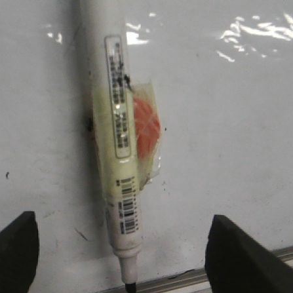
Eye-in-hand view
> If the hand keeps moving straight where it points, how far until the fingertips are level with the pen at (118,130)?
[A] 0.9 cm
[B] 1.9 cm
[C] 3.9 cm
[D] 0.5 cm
[B]
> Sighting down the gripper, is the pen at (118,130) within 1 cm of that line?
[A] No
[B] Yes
[A]
